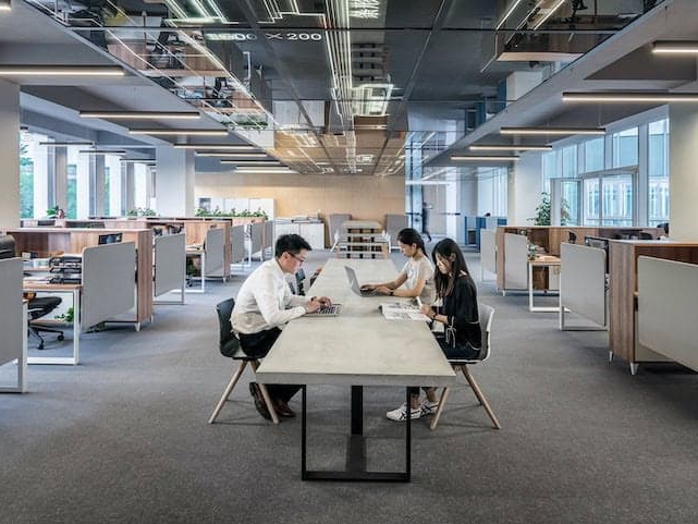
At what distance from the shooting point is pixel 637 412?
4.49 meters

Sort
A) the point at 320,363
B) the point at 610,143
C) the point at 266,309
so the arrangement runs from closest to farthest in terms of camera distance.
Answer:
1. the point at 320,363
2. the point at 266,309
3. the point at 610,143

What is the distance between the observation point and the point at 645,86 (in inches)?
365

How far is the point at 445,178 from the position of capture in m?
22.6

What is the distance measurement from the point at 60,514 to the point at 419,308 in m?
2.24

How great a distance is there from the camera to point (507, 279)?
34.7 feet

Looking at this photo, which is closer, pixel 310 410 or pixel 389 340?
pixel 389 340

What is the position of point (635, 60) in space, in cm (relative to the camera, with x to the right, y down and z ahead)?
(382, -269, 859)

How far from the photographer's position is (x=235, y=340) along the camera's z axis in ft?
14.1

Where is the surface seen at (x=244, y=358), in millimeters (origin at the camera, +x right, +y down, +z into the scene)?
(-663, 616, 4142)

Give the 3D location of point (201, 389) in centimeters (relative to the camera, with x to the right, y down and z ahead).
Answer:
(-115, 99, 509)

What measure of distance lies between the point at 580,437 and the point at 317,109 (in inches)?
375

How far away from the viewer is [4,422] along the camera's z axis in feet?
14.1

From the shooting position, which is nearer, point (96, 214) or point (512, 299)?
point (512, 299)

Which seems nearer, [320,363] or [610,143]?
[320,363]

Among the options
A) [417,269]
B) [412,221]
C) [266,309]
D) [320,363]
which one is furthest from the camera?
[412,221]

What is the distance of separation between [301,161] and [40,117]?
25.9ft

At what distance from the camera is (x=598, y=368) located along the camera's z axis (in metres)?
5.80

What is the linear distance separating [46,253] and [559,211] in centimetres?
1352

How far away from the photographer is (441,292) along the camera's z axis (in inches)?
185

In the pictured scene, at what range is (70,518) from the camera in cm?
290

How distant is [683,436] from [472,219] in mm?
20097

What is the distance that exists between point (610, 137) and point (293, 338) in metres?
14.0
